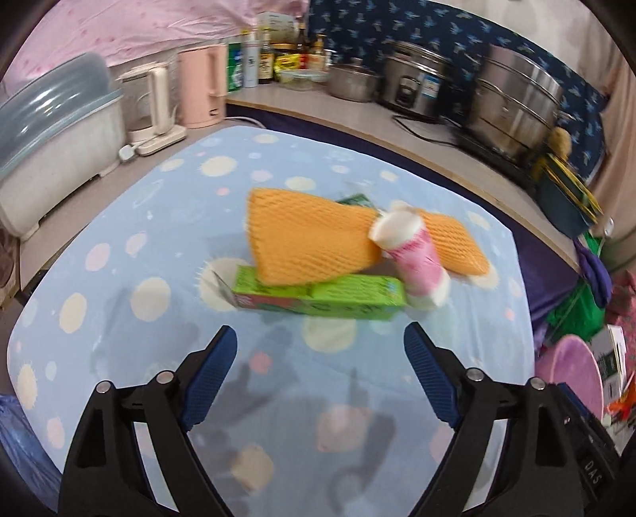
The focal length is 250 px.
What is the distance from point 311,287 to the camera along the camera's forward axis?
197mm

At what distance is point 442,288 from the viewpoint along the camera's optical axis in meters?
0.213

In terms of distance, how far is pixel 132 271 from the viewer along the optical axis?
0.216m

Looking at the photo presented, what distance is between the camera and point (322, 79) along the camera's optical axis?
0.687 meters

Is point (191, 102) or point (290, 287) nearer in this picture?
point (290, 287)

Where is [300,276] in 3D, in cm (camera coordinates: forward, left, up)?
(16.9, 1.2, -1.3)

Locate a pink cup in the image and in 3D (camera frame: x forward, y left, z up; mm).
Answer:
(413, 255), at (201, -82, 3)

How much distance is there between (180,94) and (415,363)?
751 mm

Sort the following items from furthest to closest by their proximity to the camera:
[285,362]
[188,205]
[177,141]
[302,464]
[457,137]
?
1. [457,137]
2. [177,141]
3. [188,205]
4. [285,362]
5. [302,464]

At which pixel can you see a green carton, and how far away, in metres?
(338, 298), 0.196 metres

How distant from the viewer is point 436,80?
544mm

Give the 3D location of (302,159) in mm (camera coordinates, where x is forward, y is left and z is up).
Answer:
(407, 29, 174)

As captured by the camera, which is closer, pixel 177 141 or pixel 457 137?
pixel 177 141

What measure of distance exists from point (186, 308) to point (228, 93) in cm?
75.4

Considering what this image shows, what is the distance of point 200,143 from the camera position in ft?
1.355

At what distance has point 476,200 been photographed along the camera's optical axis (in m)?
0.430

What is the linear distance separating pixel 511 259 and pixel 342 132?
0.443m

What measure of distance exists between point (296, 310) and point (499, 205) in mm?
471

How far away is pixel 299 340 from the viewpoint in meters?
0.206
